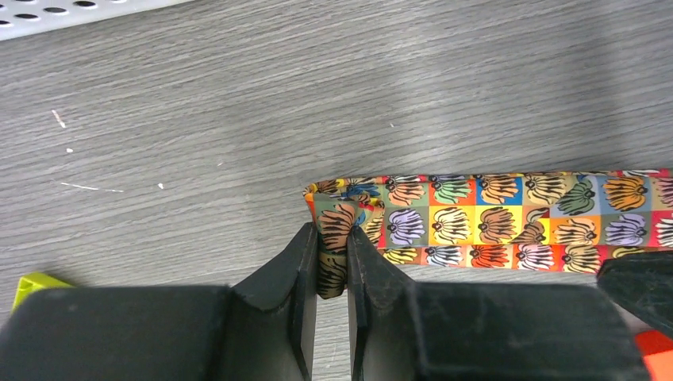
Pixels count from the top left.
- line length the surface at (x=340, y=252) to the surface at (x=383, y=270): 38 millimeters
- depth at the surface at (x=141, y=87): 181 millimeters
- the surface at (x=383, y=270) z distance from camera: 93 millimeters
- farther of the surface at (x=340, y=252) and the surface at (x=393, y=59): the surface at (x=393, y=59)
- estimated depth of the surface at (x=421, y=75): 169 millimeters
- camera depth of the surface at (x=124, y=86): 182 millimeters
- the surface at (x=650, y=214) range from camera: 159 millimeters
- spatial distance the surface at (x=421, y=75) to the surface at (x=650, y=214): 125 millimeters
